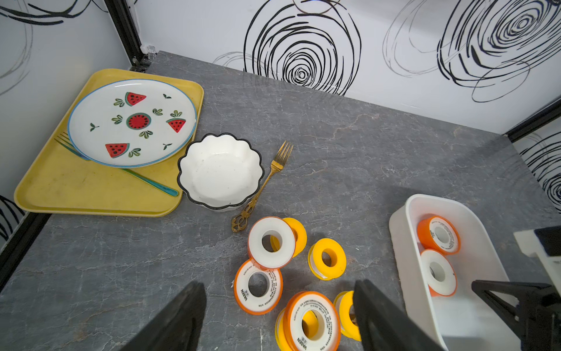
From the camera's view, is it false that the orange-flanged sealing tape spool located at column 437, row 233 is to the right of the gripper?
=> No.
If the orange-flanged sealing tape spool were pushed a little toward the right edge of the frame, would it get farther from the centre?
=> Yes.
